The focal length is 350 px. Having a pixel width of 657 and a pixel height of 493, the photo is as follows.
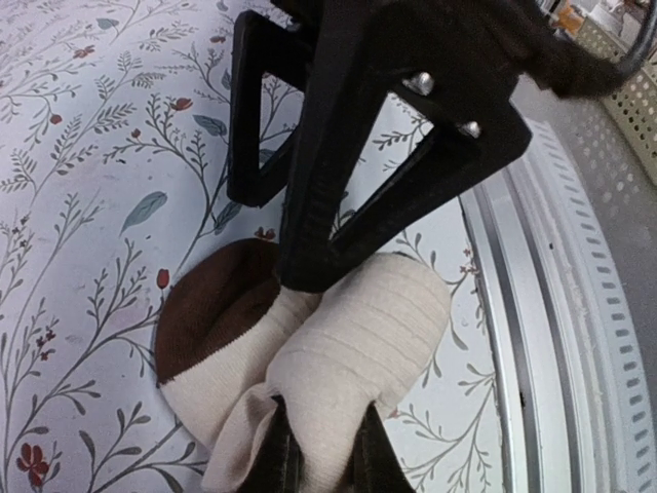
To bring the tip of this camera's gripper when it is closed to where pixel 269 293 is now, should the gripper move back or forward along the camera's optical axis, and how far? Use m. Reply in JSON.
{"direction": "forward", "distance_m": 0.021}

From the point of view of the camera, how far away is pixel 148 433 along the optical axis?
0.096 meters

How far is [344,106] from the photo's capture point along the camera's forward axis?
6.4 cm

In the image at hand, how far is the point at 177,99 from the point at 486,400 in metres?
0.219

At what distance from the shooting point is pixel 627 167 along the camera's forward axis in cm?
27.0

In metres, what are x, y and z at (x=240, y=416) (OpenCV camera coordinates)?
(-0.025, 0.051, 0.091)

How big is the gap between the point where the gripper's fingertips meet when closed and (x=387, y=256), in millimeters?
51

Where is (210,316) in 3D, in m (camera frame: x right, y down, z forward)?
(-0.037, 0.025, 0.109)

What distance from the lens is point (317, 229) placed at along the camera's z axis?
0.283 ft

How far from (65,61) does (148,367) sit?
0.228 m

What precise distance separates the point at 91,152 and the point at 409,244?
16.5 centimetres

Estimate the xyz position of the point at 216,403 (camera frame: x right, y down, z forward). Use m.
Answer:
(-0.034, 0.050, 0.098)

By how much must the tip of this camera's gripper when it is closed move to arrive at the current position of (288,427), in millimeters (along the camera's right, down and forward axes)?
(-9, -7, -17)

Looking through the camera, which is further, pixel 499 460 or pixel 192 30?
pixel 192 30

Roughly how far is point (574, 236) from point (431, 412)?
0.505 ft

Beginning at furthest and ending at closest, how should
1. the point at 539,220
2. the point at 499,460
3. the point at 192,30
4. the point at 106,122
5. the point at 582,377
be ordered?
the point at 192,30 > the point at 539,220 > the point at 106,122 > the point at 582,377 > the point at 499,460

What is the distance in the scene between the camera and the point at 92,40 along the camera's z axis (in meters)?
0.198

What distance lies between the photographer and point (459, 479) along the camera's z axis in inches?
4.24

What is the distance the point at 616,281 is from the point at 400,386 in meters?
0.197

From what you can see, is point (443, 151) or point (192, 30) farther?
point (192, 30)

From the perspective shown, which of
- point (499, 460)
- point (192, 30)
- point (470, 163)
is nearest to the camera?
point (470, 163)

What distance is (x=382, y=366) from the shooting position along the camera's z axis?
84mm

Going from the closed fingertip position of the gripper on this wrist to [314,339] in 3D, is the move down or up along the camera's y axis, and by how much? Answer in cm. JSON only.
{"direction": "up", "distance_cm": 2.7}

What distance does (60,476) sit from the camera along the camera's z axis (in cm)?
7.9

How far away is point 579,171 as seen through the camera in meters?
0.230

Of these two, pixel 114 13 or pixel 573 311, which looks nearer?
pixel 573 311

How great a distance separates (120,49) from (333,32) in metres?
0.221
